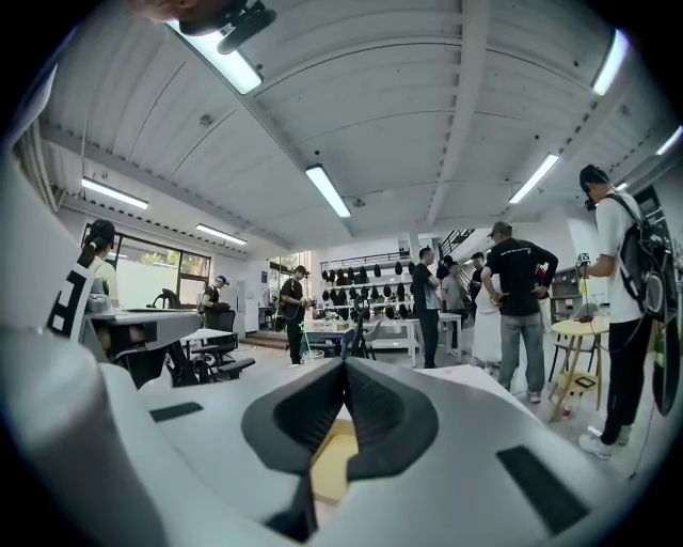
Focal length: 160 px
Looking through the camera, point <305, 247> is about 4558 mm away.
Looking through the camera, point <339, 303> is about 3432 mm away.
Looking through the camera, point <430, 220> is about 3380 mm away.
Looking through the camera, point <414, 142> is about 1569 mm away.
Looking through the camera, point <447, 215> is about 3351 mm away.
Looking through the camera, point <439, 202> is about 2622 mm away.
